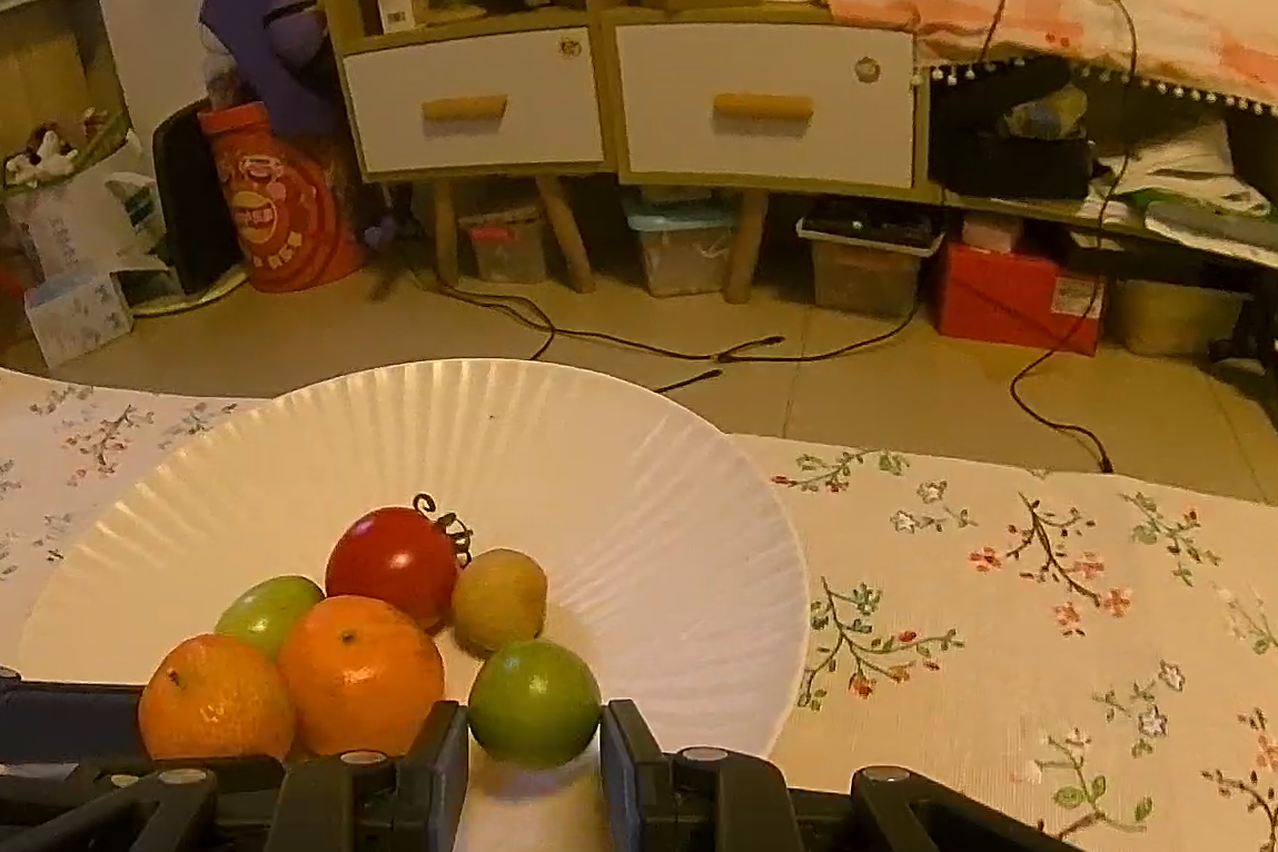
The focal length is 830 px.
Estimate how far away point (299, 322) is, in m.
1.223
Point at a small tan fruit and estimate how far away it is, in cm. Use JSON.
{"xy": [497, 603], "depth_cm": 21.2}
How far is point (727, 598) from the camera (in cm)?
19.6
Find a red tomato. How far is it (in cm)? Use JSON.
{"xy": [399, 557], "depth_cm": 21.8}
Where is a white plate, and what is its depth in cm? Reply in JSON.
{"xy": [664, 542], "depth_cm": 22.1}
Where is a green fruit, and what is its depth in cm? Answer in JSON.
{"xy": [535, 697], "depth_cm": 14.4}
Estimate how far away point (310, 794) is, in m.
0.088
